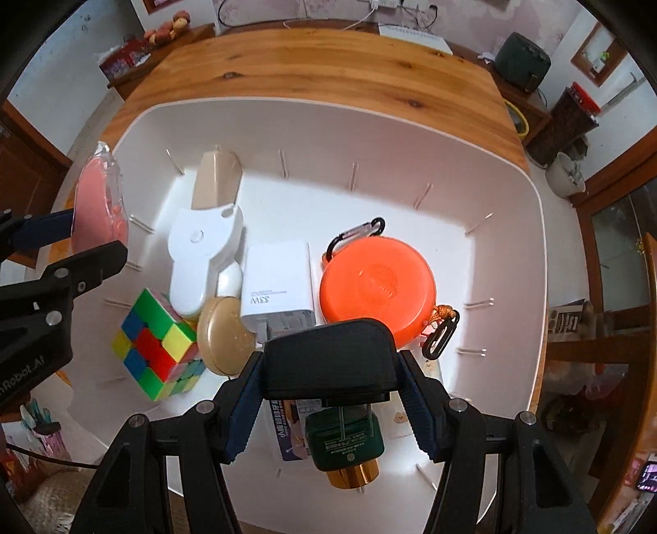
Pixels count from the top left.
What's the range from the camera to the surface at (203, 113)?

135 mm

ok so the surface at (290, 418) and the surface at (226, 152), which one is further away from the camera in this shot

The surface at (226, 152)

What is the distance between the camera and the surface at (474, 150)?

121 mm

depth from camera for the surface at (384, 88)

233 mm

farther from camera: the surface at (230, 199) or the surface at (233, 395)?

The surface at (230, 199)

